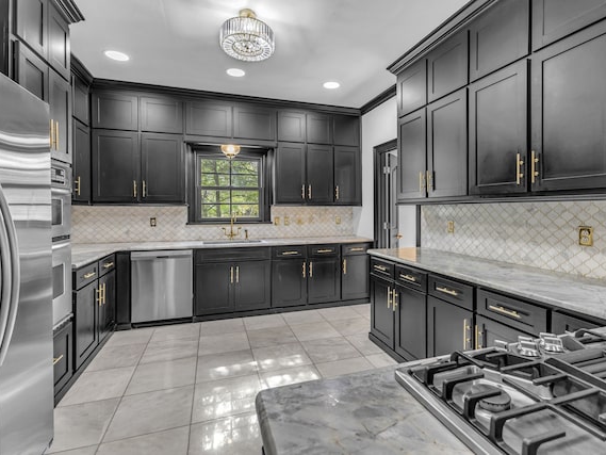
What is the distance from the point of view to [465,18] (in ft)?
8.14

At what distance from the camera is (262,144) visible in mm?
4647

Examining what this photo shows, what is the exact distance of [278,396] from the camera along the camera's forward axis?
0.78 m

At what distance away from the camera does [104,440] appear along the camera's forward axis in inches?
80.2

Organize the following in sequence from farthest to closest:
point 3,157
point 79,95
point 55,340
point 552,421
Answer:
point 79,95 > point 55,340 > point 3,157 > point 552,421

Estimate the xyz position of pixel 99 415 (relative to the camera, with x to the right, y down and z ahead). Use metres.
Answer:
(-1.32, 1.22, 2.29)

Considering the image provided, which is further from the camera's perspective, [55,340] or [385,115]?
[385,115]

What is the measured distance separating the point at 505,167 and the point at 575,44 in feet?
2.43

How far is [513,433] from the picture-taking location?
23.4 inches

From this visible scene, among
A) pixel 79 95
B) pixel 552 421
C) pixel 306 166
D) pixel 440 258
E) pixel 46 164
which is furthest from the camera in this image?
pixel 306 166

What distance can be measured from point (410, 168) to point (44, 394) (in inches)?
121

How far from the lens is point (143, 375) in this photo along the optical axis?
2833 mm

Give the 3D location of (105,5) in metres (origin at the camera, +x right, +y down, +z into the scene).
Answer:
(-1.45, -1.64, 2.60)

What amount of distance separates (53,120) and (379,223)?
3.65 meters

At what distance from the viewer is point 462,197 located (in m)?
2.59

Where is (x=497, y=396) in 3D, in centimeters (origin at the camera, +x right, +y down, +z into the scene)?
(40, 34, 68)

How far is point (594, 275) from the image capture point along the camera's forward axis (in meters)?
2.04

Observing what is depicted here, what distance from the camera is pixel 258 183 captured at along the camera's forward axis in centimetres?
503

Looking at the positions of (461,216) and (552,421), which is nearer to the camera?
(552,421)

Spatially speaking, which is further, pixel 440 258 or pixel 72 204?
pixel 72 204

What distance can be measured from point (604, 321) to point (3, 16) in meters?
3.37

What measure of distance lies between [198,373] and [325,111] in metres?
3.72

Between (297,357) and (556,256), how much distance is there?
2.20 m
